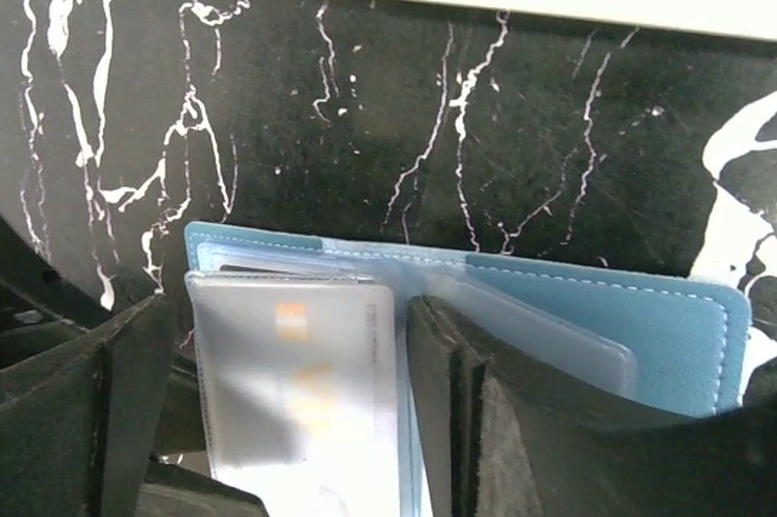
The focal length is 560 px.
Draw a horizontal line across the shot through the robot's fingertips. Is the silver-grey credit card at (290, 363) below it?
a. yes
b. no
a
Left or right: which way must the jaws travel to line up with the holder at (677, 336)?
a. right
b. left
a
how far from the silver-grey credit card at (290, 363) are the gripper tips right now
0.015 m.
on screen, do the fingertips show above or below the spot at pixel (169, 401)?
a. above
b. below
a
